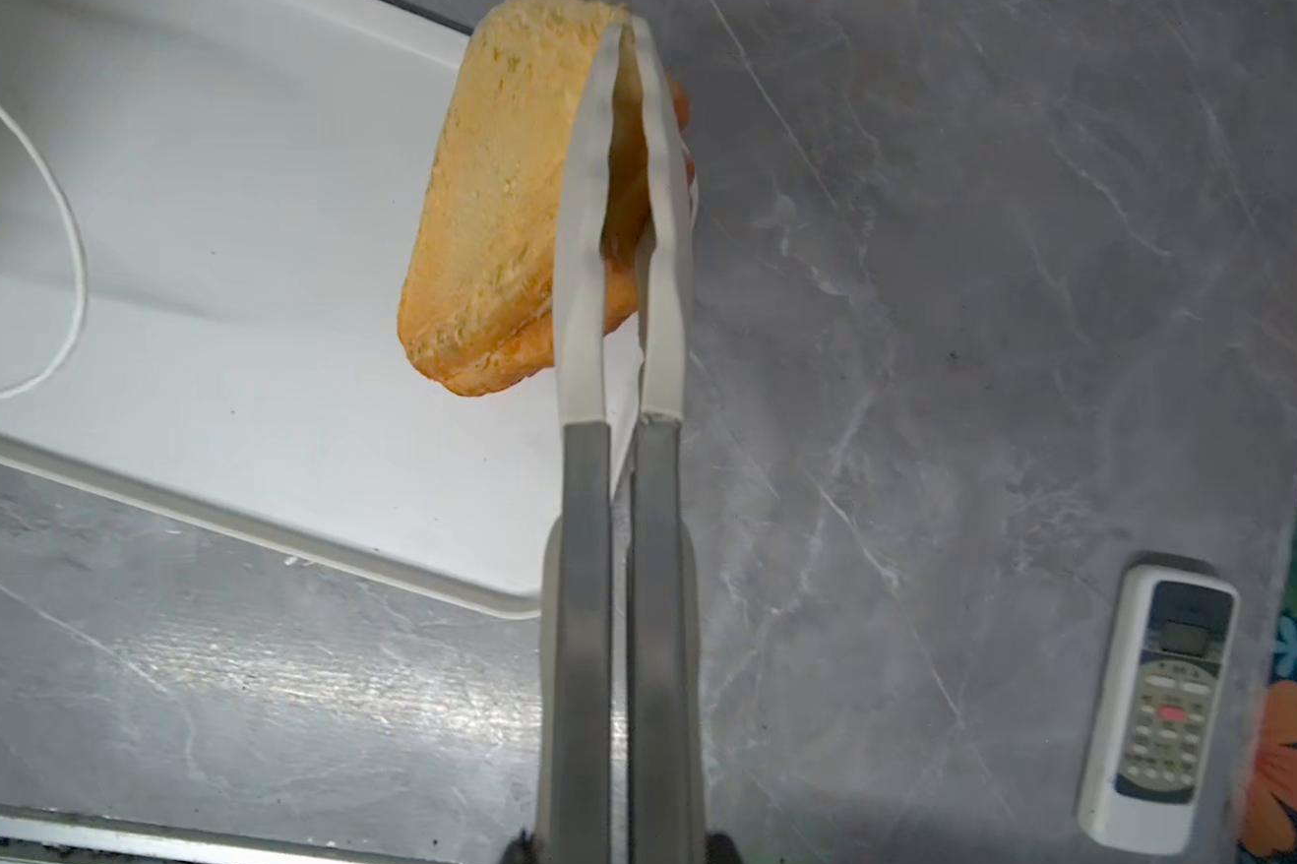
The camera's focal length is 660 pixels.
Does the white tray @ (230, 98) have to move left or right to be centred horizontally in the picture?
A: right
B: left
A
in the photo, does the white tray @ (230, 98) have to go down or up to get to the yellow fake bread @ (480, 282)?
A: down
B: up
A
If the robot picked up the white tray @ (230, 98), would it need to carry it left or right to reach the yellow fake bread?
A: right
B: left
A
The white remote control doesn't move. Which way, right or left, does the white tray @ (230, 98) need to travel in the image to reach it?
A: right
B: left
A
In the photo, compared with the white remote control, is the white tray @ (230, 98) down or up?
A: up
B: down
A
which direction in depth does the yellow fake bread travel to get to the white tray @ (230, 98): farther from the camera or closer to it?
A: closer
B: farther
B
